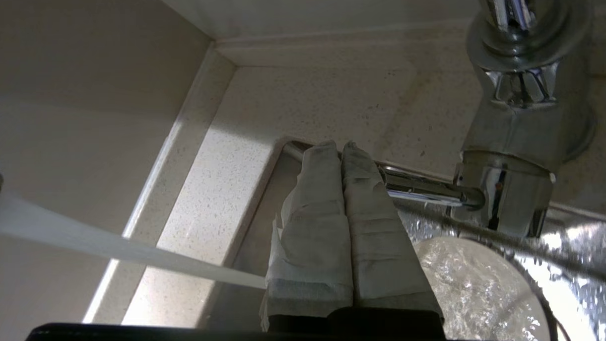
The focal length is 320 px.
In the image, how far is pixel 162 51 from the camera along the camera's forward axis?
15.78 inches

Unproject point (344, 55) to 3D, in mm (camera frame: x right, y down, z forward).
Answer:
(39, -109, 304)

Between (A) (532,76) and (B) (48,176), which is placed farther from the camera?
(B) (48,176)

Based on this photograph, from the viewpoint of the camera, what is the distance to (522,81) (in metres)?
0.134

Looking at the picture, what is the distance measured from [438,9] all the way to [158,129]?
36.1 centimetres

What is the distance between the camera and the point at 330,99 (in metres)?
0.323

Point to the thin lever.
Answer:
[425, 187]

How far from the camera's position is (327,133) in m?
0.314

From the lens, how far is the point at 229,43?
0.410 meters

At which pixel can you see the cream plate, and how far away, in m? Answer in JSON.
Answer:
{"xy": [479, 290], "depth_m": 0.370}

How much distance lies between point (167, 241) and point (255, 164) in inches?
7.06

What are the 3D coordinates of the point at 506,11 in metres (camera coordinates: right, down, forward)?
(0.074, -0.058, 0.116)

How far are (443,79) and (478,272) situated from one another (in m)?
0.248

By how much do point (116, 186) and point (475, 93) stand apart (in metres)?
0.421

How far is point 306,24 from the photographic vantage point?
30.1 cm

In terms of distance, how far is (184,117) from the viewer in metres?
0.438

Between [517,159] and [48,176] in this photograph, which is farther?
[48,176]

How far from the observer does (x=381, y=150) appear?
0.272 meters
